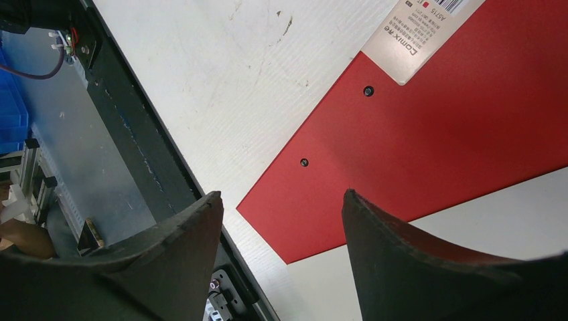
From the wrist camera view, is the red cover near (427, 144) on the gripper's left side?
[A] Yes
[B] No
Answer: B
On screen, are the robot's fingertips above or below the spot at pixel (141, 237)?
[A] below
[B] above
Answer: B
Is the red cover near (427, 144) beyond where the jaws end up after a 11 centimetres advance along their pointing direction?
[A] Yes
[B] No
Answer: B
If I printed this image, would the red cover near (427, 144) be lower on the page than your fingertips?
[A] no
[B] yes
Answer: A
